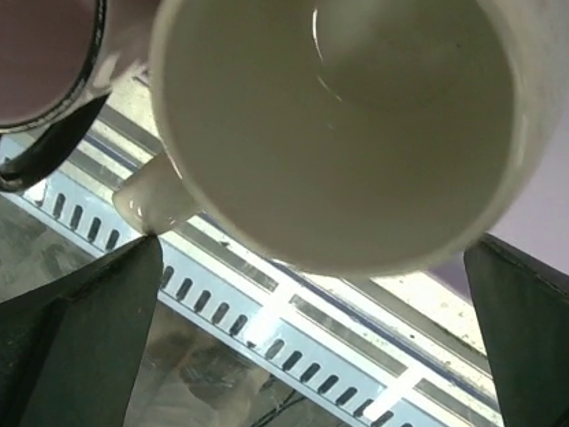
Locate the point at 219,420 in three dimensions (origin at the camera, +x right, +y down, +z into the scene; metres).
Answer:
(-0.038, 0.122, 0.326)

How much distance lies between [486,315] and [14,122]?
126 mm

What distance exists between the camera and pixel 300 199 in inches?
5.22

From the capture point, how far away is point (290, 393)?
0.291 meters

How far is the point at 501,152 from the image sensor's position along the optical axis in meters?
0.100

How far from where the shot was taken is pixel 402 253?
4.49 inches

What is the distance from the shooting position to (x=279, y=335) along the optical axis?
0.271 metres

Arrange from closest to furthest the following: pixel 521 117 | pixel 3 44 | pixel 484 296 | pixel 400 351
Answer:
1. pixel 521 117
2. pixel 484 296
3. pixel 3 44
4. pixel 400 351

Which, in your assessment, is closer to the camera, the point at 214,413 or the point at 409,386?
the point at 409,386

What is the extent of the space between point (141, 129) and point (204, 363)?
5.46 inches

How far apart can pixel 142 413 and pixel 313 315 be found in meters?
0.161

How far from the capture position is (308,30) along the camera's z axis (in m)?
0.165

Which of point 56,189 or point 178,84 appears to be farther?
point 56,189

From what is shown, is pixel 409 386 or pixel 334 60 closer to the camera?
pixel 334 60

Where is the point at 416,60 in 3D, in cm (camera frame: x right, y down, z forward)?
(4.2, -4.8, 16.4)

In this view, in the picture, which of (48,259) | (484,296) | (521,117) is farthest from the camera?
(48,259)

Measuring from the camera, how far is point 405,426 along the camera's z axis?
273 mm

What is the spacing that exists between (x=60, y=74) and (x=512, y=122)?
0.380ft

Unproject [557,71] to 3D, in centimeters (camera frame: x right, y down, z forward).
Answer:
(5.4, -2.8, 10.1)

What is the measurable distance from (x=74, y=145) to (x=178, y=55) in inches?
3.61

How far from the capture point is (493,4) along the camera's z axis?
8.1 centimetres

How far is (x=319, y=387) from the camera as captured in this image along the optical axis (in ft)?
0.921

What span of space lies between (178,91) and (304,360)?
189 mm
